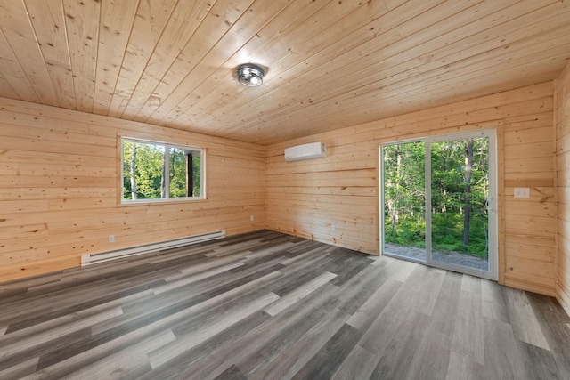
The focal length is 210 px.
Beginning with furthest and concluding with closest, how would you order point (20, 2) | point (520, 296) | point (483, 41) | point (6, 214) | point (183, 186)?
point (183, 186) > point (6, 214) > point (520, 296) > point (483, 41) > point (20, 2)

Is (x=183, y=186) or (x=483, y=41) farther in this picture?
(x=183, y=186)

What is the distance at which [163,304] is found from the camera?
2.07 meters

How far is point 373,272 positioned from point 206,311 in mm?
2161

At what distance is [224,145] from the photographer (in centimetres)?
474

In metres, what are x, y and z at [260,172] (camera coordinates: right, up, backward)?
(-0.66, 0.48, -5.51)

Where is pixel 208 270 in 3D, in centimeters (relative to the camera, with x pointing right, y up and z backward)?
(-107, -114, -288)

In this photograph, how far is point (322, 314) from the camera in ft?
6.36

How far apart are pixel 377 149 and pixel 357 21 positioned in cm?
243

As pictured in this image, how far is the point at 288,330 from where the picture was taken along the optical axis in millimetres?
1723

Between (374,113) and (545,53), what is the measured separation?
1648 millimetres

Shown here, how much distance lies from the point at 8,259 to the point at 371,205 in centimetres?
519

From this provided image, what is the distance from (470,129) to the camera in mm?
2684

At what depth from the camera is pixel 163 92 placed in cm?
241

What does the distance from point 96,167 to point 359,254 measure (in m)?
4.50

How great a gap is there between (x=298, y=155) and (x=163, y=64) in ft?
9.92

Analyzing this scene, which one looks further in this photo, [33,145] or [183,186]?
[183,186]

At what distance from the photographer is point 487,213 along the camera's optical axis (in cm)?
265

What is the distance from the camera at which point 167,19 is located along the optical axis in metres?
1.35

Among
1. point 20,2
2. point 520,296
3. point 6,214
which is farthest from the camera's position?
point 6,214

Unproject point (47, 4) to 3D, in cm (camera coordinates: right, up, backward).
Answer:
(-143, 112, -124)

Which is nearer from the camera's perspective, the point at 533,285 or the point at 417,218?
the point at 533,285

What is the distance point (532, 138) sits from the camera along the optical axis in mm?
2318
